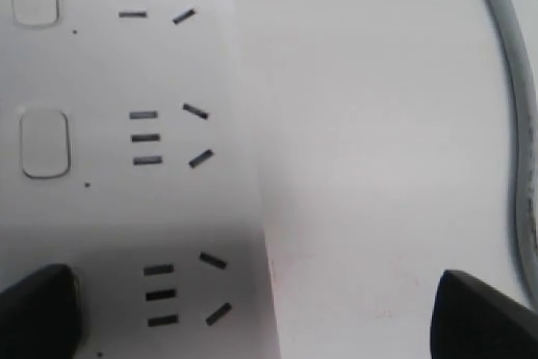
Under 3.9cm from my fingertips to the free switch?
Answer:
No.
